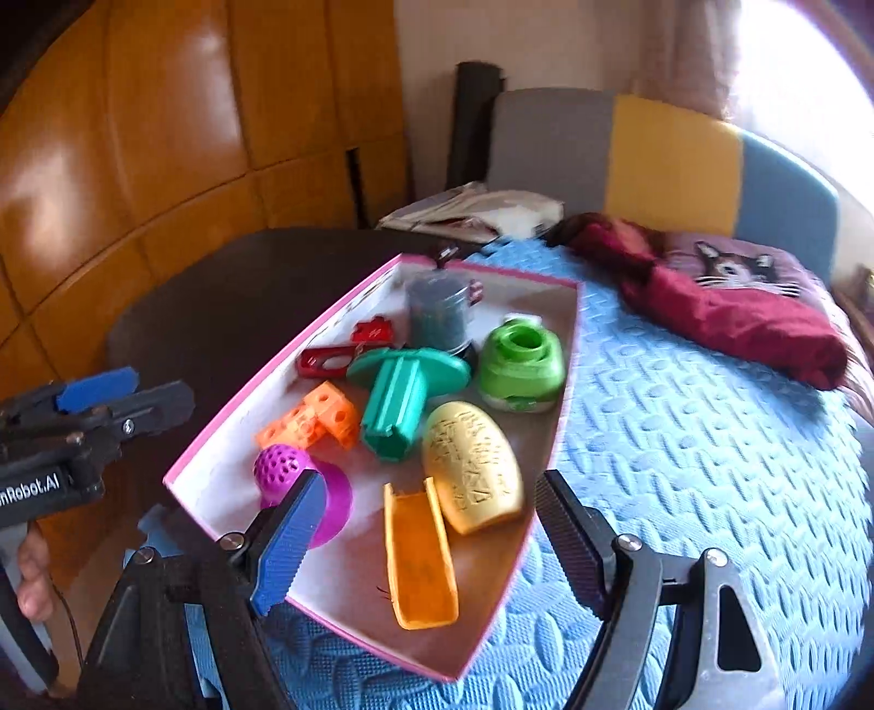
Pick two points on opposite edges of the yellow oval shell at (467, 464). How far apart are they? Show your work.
True size ≈ 4.0 cm
Edges: (432, 479), (510, 447)
Apparent size = √((510 − 432)² + (479 − 447)²) = 84 px
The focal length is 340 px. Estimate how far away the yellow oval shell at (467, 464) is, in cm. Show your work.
Distance from the camera = focal length × true size / apparent size = 340 × 4.0 / 84 = 16.2 cm
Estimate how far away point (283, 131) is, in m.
0.75
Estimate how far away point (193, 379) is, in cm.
29.0
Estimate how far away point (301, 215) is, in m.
0.96
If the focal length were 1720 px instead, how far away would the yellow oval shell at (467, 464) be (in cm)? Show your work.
Distance from the camera = focal length × true size / apparent size = 1720 × 4.0 / 84 = 81.9 cm
